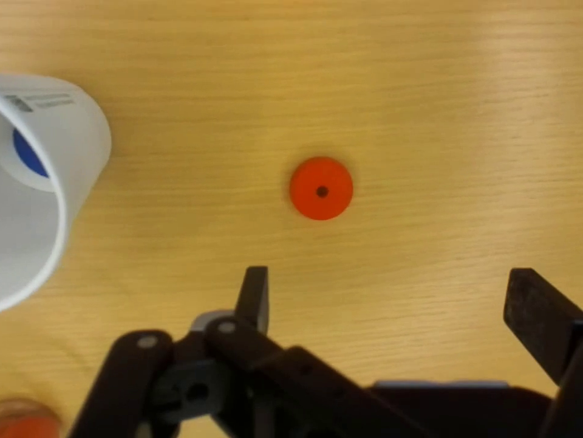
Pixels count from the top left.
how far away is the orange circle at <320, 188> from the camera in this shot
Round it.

The camera is 26 centimetres from the orange circle at <320, 188>.

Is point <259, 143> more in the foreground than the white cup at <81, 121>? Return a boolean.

false

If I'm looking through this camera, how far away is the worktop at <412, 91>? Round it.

Roughly 25 centimetres.

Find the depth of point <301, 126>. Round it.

It's roughly 25 centimetres from the lens.

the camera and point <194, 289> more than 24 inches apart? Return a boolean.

false

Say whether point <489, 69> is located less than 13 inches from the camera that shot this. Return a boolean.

true

